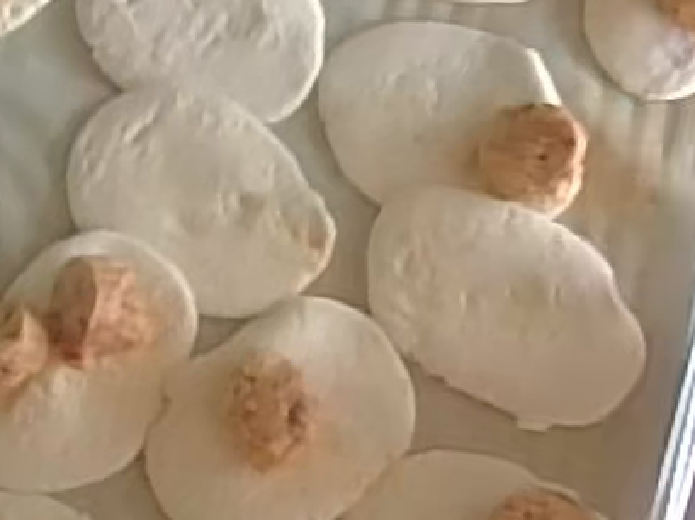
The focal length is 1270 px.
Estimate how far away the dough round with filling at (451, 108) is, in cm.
52.5
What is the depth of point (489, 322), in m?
0.505
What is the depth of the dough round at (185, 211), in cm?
52.4
